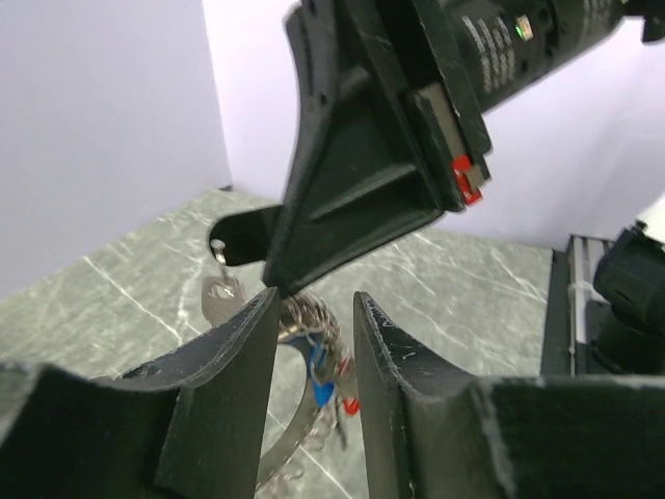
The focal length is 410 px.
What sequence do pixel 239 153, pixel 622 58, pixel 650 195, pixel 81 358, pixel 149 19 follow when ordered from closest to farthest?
1. pixel 81 358
2. pixel 622 58
3. pixel 650 195
4. pixel 149 19
5. pixel 239 153

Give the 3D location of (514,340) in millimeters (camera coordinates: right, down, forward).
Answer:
(216, 104, 476)

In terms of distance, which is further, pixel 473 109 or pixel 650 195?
pixel 650 195

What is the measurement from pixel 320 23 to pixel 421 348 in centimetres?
12.0

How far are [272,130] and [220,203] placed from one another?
0.614 feet

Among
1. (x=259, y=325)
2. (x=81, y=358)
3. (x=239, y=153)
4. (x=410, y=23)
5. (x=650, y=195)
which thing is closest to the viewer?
(x=259, y=325)

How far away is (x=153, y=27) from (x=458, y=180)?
75.0 cm

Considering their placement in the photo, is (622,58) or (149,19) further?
(149,19)

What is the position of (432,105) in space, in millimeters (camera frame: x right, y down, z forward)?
(37, -54, 148)

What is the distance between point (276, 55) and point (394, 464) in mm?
817

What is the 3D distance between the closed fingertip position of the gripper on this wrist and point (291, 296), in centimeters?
2.5

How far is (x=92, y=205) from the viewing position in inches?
27.03

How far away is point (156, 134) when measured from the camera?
2.510 feet

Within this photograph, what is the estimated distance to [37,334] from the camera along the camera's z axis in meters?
0.520

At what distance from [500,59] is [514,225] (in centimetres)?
60.5

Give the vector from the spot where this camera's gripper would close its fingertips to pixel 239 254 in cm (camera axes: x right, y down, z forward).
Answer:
(-3.3, -1.7, 2.4)

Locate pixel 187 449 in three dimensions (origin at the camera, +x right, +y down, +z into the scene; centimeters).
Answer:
(-2.1, 2.9, 6.0)

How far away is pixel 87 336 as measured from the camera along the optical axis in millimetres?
512

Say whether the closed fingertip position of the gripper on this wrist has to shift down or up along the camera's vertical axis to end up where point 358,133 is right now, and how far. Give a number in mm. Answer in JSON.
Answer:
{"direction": "up", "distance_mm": 65}

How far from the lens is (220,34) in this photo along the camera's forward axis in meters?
0.794

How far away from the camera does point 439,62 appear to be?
144 millimetres

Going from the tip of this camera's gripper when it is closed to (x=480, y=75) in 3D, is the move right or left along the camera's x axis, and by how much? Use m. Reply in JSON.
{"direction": "right", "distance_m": 0.065}

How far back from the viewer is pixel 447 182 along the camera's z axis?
15.8cm

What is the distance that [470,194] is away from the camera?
159 millimetres

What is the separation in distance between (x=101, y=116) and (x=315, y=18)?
65.0cm

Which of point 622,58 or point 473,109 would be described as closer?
point 473,109

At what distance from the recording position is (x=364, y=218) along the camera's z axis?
0.564 ft
